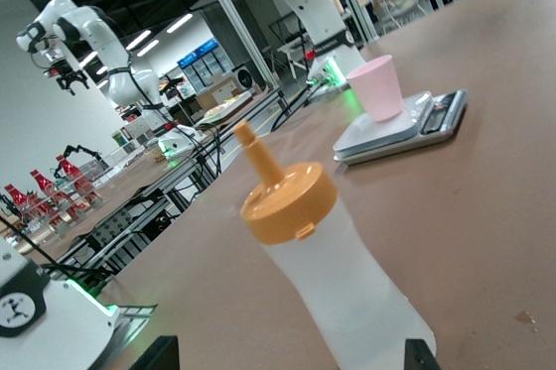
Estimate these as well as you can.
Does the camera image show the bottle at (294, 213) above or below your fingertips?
above
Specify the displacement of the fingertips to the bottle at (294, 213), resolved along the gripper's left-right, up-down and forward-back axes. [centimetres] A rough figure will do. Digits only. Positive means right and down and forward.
0, -5, 2
